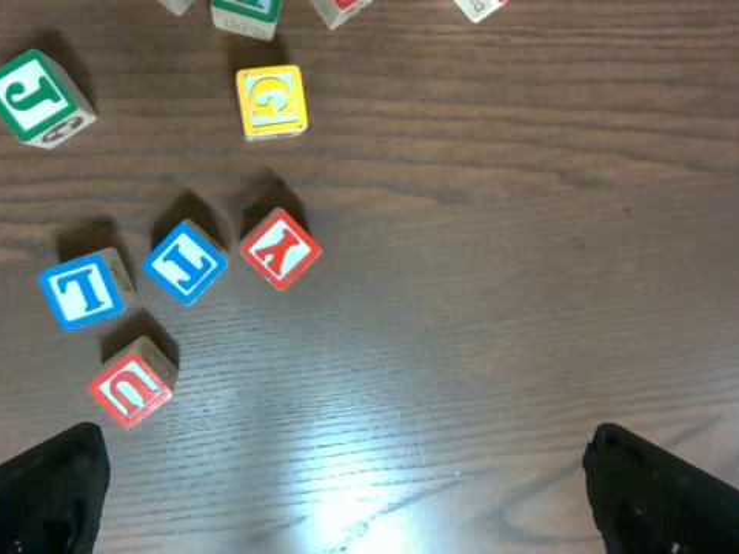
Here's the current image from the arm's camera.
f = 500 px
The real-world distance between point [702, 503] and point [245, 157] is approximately 243mm.
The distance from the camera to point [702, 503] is 67mm.
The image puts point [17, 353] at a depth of 251mm.
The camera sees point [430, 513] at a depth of 331mm.
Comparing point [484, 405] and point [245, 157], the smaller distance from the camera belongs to point [245, 157].
